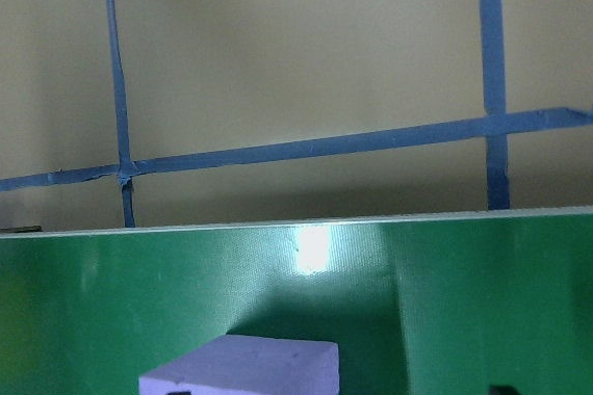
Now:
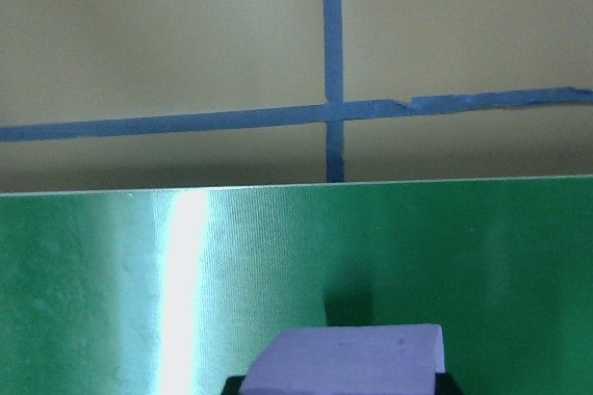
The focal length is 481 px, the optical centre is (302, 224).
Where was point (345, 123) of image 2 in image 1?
[509, 136]
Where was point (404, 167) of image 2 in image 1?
[583, 184]
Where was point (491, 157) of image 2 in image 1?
out of view
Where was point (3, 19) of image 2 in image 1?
[152, 56]
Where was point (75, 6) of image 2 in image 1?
[217, 37]
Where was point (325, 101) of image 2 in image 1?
[484, 114]
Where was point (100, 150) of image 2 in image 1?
[244, 177]
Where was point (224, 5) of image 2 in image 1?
[367, 20]
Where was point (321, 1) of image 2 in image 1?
[478, 4]
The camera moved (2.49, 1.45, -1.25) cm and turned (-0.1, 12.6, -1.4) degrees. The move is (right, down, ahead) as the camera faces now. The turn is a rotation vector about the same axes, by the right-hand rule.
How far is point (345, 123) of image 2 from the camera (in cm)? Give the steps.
In image 1: (509, 136)
Lens distortion: small
Corrected for the turn = (509, 136) rotated by (0.1, -12.6, 1.4) degrees = (395, 144)
Disparity in x = 395 - 345 = 50 px
Pixels from centre = 395 - 302 = 93 px
Depth = (focal length * move right - pixels from centre * move ahead) / disparity = (481 * 2.49 - 93 * (-1.25)) / 50 = (1197.69 - (-116.25)) / 50 = 1313.94 / 50 = 26.3 cm
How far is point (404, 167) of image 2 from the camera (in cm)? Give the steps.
In image 1: (583, 184)
Lens distortion: small
Corrected for the turn = (583, 184) rotated by (0.1, -12.6, 1.4) degrees = (456, 192)
Disparity in x = 456 - 404 = 52 px
Pixels from centre = 456 - 302 = 154 px
Depth = (focal length * move right - pixels from centre * move ahead) / disparity = (481 * 2.49 - 154 * (-1.25)) / 52 = (1197.69 - (-192.5)) / 52 = 1390.19 / 52 = 26.7 cm
